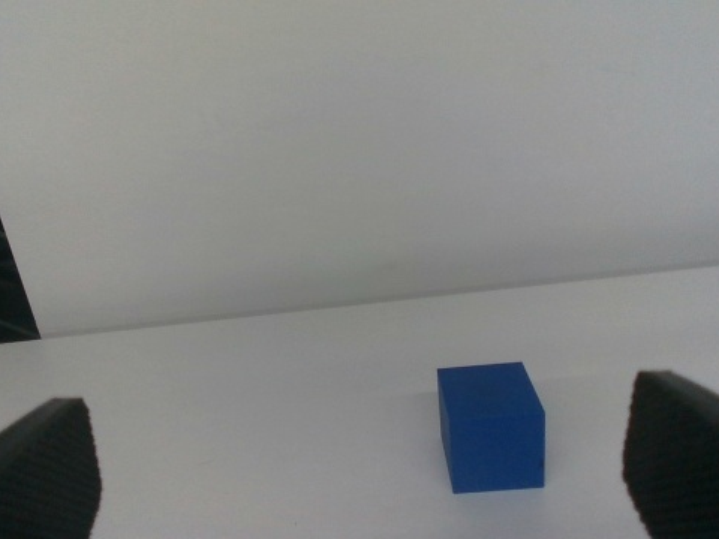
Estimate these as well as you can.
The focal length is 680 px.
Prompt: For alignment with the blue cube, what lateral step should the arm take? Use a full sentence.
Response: The TCP must translate sideways to align with the blue cube, by 7.9 cm right.

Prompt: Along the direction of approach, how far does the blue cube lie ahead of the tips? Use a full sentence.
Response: Projected onto the approach axis, the distance from the fingertips to the blue cube comes to 20.5 cm.

